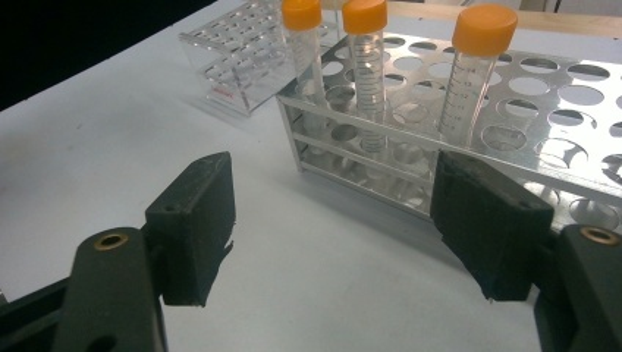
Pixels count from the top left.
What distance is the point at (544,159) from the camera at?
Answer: The point at (544,159) sits about 14 cm away.
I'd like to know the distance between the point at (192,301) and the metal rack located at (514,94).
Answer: The distance is about 18 cm.
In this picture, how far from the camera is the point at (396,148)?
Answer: I'd say 19 cm.
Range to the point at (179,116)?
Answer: 35 cm.
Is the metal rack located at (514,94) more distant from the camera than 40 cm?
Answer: No
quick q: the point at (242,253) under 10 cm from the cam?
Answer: No
